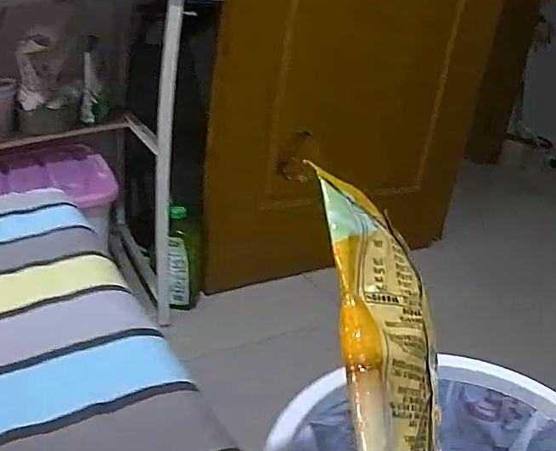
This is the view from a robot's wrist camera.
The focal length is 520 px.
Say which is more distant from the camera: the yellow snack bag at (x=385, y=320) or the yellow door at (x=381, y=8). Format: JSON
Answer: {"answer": "yellow door"}
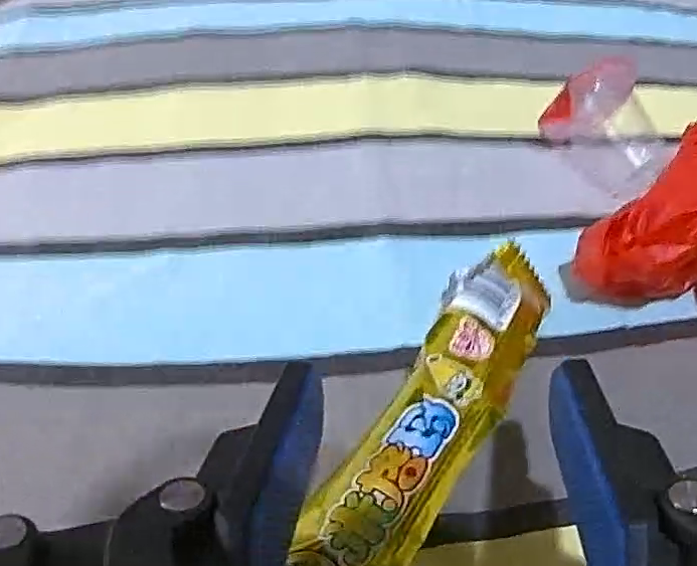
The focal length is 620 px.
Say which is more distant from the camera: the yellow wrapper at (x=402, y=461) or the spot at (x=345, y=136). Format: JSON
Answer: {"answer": "spot at (x=345, y=136)"}
